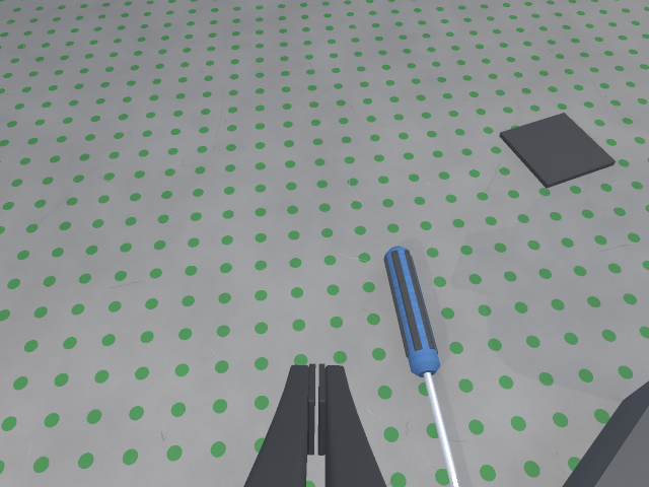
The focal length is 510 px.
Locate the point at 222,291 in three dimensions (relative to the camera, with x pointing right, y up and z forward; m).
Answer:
(-0.059, -0.028, 0.293)

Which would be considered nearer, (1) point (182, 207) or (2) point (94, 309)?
(2) point (94, 309)

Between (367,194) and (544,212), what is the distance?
0.369 ft

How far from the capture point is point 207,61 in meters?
0.425

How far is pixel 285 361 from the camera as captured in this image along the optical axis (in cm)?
26.7

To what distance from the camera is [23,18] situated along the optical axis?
469mm

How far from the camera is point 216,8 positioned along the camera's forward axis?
474mm

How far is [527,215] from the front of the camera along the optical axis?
32.2cm

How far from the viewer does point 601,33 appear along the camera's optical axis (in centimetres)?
43.9

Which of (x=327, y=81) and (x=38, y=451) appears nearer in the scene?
(x=38, y=451)

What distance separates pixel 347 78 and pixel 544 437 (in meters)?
0.292

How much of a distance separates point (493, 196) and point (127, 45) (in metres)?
0.333

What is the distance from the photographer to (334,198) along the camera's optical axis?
0.333 m

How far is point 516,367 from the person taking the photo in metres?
0.263

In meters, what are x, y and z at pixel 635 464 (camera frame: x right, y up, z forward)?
(0.113, -0.080, 0.185)

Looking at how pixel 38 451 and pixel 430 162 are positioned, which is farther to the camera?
pixel 430 162

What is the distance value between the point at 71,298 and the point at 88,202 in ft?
0.241
